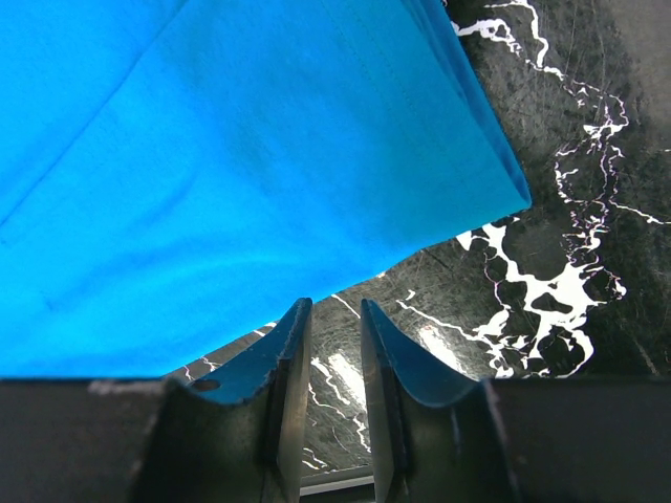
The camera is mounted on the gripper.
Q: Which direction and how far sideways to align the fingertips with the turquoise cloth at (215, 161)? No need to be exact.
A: left 5 centimetres
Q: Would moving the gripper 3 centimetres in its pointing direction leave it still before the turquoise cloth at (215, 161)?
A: yes
